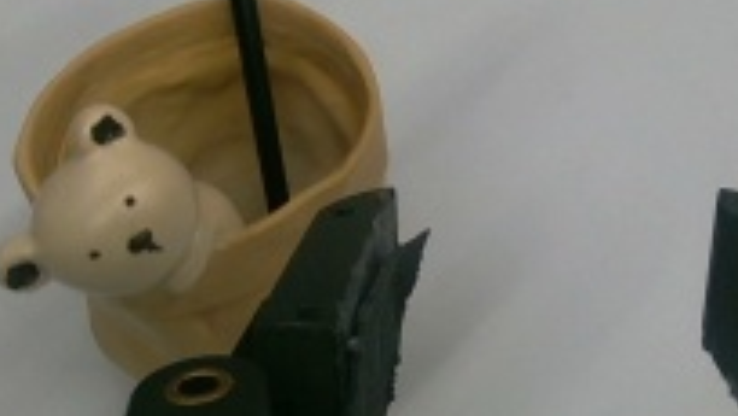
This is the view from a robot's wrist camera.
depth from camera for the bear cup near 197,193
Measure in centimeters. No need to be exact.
15 cm.
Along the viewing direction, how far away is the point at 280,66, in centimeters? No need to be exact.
21 cm.
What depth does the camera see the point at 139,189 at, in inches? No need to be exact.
6 in.
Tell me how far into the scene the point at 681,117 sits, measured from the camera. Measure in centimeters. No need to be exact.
26 cm.
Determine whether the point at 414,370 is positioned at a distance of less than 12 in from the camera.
Yes.
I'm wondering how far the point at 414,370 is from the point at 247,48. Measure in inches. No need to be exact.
4 in.
